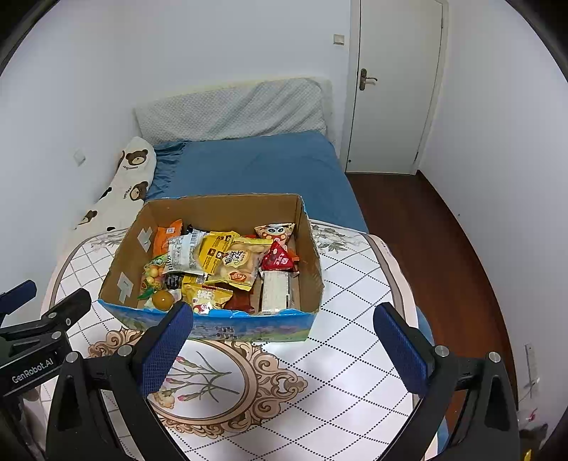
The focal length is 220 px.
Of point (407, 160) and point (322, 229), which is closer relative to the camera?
point (322, 229)

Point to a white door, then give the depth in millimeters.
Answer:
(394, 84), 1215 millimeters

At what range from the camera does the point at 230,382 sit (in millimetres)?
272

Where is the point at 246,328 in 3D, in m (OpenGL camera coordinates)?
(-0.045, -0.113, -0.264)

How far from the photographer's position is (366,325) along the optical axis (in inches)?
12.96

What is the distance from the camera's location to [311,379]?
0.27m

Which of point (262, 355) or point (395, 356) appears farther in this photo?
point (262, 355)

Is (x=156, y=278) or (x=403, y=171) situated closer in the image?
(x=156, y=278)

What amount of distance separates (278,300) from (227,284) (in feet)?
0.29

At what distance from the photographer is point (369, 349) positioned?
296mm

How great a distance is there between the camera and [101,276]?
35.0 cm

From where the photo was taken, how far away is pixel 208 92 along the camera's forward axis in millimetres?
1221

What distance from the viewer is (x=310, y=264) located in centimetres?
33.4

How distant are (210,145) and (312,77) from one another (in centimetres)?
86.5

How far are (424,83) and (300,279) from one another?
192.1 cm

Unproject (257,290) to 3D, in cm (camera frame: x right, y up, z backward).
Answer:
(-4.3, -8.9, -38.0)

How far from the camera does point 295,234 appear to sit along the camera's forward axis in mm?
447

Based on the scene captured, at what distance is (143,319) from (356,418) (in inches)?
13.42
